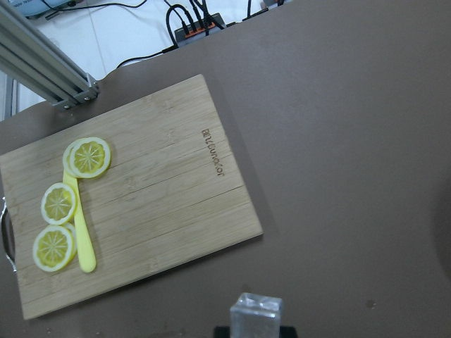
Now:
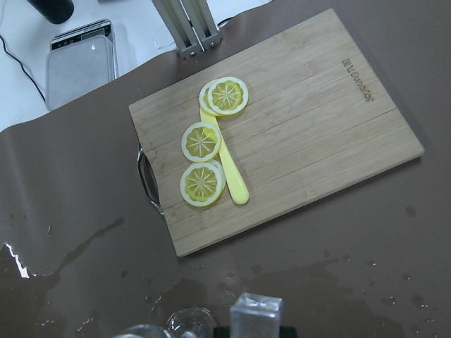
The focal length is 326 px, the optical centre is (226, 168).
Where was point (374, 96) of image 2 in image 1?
[225, 170]
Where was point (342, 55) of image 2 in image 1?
[204, 125]
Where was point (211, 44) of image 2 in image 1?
[86, 98]
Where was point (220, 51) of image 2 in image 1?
[95, 105]
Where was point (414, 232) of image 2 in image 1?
hidden
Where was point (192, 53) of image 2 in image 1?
[65, 107]
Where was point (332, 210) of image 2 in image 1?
[176, 282]
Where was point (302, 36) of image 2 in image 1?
[170, 101]
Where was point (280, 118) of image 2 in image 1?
[138, 185]
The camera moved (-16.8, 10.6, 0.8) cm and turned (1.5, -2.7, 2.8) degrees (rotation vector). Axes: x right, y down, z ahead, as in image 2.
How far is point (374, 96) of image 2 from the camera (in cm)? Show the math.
Match in image 1: (225, 170)
Lens distortion: small
Corrected for the turn = (225, 170) rotated by (-1.5, 2.7, -2.8) degrees = (241, 178)
Shift in x = 241 - 374 = -133 px
Pixels from centre = 241 - 226 = 15 px
Depth = (focal length * move right - pixels from centre * move ahead) / shift = (326 * (-16.8) - 15 * 0.8) / (-133) = (-5476.8 - 12) / (-133) = -5488.8 / (-133) = 41.3 cm
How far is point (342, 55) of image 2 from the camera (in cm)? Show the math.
Match in image 1: (204, 125)
Lens distortion: small
Corrected for the turn = (204, 125) rotated by (-1.5, 2.7, -2.8) degrees = (218, 134)
Shift in x = 218 - 342 = -124 px
Pixels from centre = 218 - 226 = -8 px
Depth = (focal length * move right - pixels from centre * move ahead) / shift = (326 * (-16.8) - (-8) * 0.8) / (-124) = (-5476.8 - (-6.4)) / (-124) = -5470.4 / (-124) = 44.1 cm
